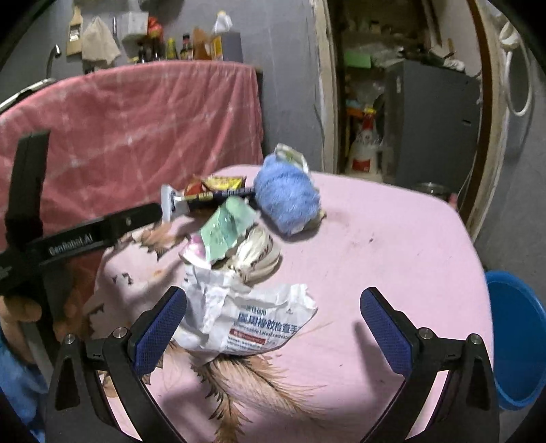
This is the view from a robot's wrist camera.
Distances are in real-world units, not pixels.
The distance separating the point at [283, 294] and the point at [131, 132] is roughly 32.8 centimetres.
As the crow flies, the point at [194, 201] to the point at [180, 365] is 16.7 centimetres.
The depth of the point at [131, 132] minus the depth of the point at [283, 294] comes out to 10.9 centimetres.
Comparing the point at [190, 170] with the point at [180, 365], the nearer to the camera is the point at [180, 365].
